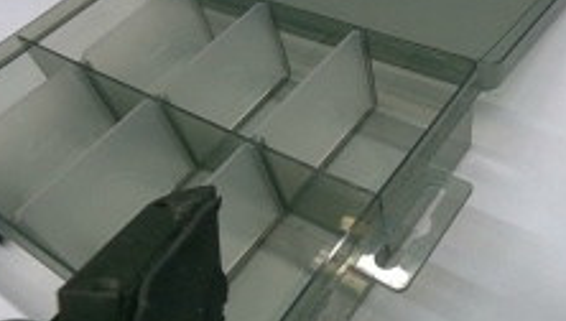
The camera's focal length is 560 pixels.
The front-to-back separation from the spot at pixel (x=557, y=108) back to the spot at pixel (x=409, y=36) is 5 cm.
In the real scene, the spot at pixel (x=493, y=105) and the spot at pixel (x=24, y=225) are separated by 18 cm, point to point.
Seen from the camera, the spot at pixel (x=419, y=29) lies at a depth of 26 cm.
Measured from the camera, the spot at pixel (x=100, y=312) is 7 cm away.
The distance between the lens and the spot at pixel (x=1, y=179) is 23 cm.
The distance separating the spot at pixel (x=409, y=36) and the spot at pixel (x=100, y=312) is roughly 22 cm.
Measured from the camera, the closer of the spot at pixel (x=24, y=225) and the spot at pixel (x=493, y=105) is the spot at pixel (x=24, y=225).
